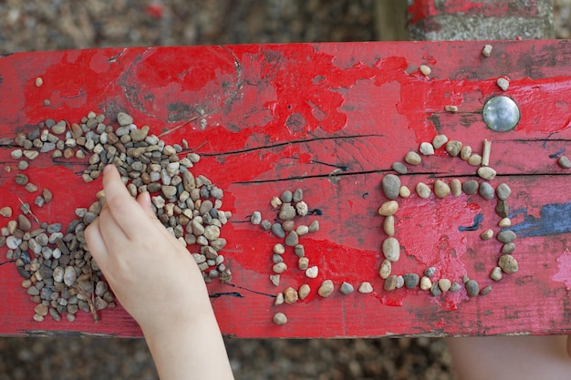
> Depth estimate for the metal bolt, please. Report lengths in centimetres. No need to be exact. Leave out the unit.
67
> Give me the depth of point <192, 200>. Report lengths in centimetres. No need to be exact. Leave out the unit.
66
> Estimate how far point <301, 208> lies from the metal bolt near <501, 114> in the physical scene. Report lengths in centimetres. No need to be exact. Leave out the unit.
19
